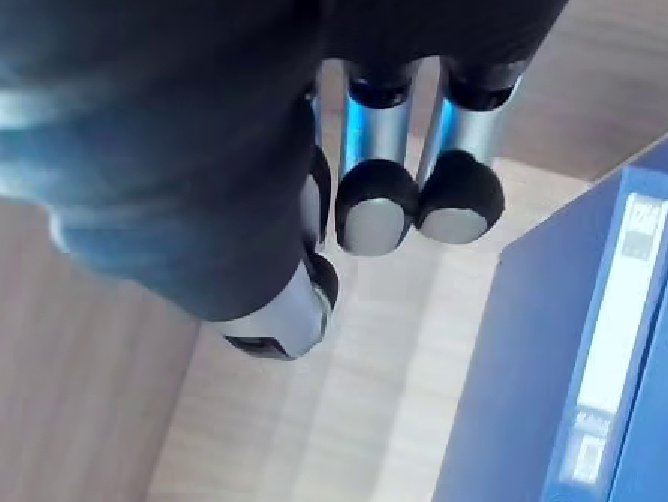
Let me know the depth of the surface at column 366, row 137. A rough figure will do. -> 0.14 m
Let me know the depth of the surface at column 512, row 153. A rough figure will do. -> 0.50 m
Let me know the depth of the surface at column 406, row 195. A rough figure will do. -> 0.13 m
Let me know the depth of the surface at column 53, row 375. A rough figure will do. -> 0.26 m
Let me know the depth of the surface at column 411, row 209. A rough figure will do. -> 0.13 m
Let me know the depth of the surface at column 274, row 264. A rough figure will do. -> 0.08 m
